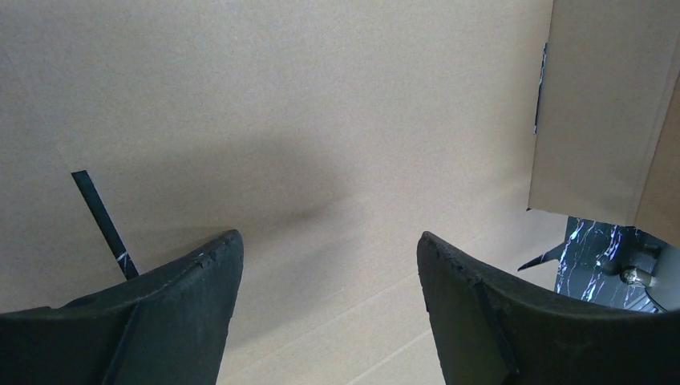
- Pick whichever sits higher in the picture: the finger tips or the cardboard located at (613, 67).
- the cardboard located at (613, 67)
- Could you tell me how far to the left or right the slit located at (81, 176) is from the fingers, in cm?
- 8.1 centimeters to the left
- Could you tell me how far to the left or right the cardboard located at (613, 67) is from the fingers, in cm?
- 16.6 centimeters to the right
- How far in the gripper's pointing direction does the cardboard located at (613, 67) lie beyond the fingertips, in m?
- 0.104 meters
